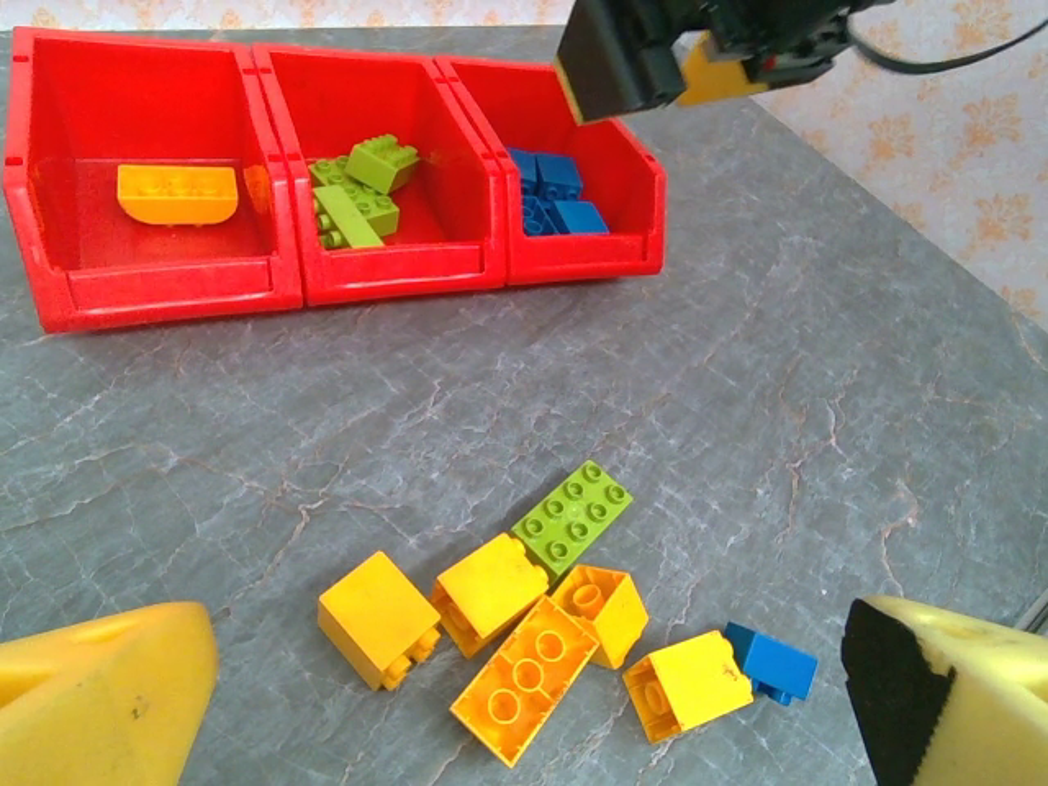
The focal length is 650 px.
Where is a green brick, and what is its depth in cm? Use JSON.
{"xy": [569, 519], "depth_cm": 31.6}
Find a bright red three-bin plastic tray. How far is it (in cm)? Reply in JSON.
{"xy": [100, 102], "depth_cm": 38.4}
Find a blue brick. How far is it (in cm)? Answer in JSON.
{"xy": [780, 670], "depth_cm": 28.3}
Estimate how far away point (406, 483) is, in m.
0.33
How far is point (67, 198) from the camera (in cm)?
35.9
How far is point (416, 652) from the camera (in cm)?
26.5
